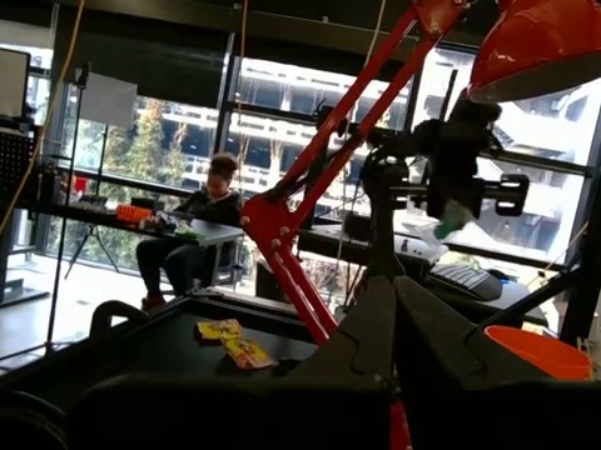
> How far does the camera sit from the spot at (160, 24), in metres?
About 3.381 metres.
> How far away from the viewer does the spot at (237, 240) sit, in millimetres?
About 2603 millimetres.
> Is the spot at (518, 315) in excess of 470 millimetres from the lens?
Yes.
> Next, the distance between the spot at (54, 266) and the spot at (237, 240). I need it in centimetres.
About 166.4 centimetres.
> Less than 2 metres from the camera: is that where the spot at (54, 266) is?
No.
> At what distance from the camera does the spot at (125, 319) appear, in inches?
About 26.8 inches.
